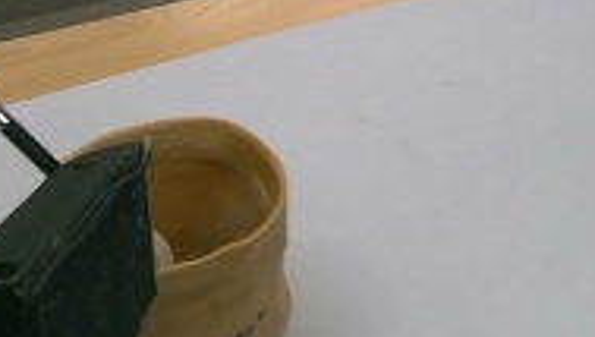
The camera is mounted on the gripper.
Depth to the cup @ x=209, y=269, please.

Approximately 198 mm.

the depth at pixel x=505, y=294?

The depth is 284 mm.

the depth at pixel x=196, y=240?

It's roughly 266 mm from the lens.

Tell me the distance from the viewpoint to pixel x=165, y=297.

Looks like 197 mm.

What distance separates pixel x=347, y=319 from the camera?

Close to 274 mm.

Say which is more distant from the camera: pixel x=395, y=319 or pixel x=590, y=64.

Pixel x=590, y=64 is deeper.

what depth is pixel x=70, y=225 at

Approximately 76 mm.

